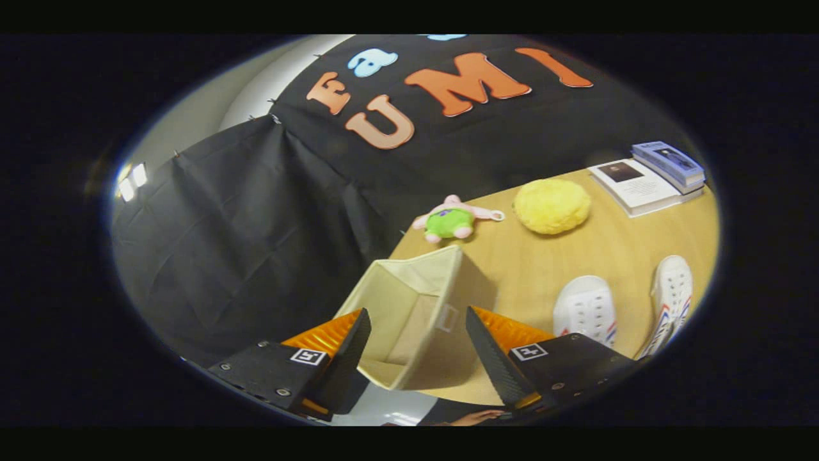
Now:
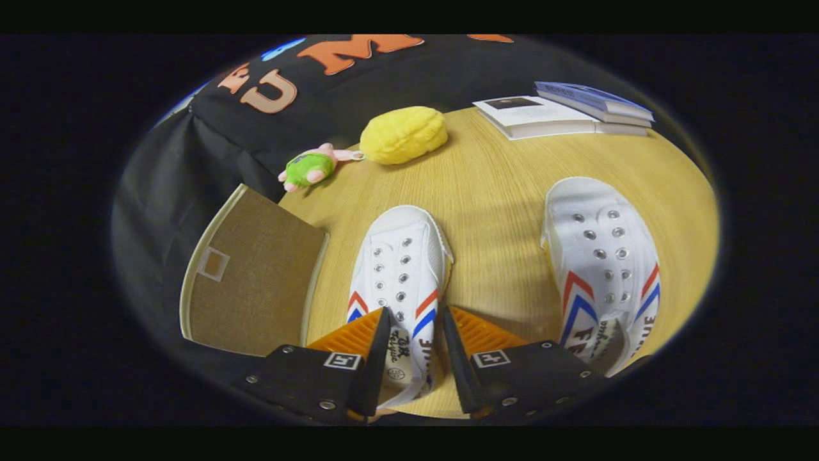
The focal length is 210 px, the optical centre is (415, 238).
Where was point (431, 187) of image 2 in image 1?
[586, 257]
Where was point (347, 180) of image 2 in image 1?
[494, 240]
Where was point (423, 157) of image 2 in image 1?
[572, 230]
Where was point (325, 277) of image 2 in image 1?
hidden
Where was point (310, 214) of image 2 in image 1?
hidden
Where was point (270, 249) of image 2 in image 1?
[475, 302]
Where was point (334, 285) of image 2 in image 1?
hidden
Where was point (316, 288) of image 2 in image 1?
hidden
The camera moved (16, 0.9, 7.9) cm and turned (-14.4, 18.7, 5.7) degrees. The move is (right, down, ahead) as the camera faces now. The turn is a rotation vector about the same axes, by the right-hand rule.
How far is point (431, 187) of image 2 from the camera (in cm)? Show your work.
In image 1: (586, 257)
Lens distortion: too large to triangulate
Depth ≈ 24.8 cm
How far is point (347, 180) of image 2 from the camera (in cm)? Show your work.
In image 1: (494, 240)
Lens distortion: too large to triangulate
Depth ≈ 39.4 cm
